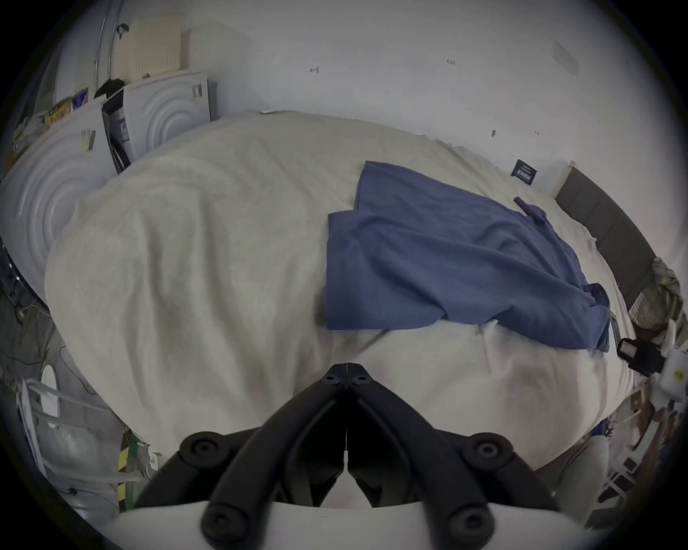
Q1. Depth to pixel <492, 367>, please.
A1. 155 mm

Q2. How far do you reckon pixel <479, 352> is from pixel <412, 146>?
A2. 622 mm

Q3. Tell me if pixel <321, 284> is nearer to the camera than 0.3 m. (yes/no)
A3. Yes

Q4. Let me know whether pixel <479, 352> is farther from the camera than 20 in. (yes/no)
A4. No

